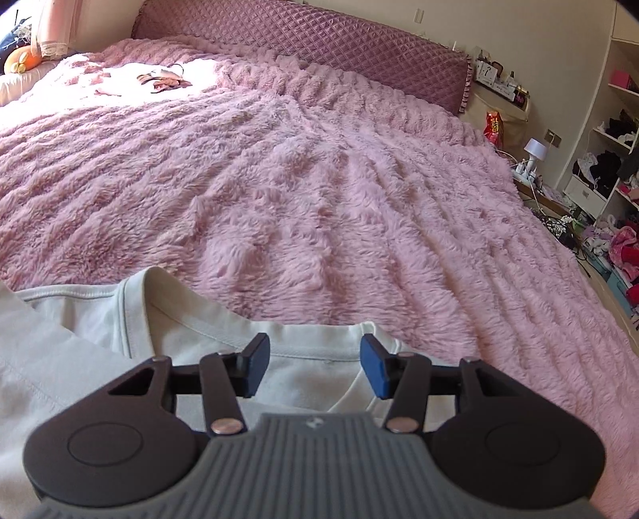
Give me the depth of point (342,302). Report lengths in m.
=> 0.231
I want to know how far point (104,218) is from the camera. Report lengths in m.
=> 0.239
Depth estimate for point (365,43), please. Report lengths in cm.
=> 123.8
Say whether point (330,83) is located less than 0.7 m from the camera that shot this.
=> nope
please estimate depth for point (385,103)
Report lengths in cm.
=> 112.0
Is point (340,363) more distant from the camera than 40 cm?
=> nope
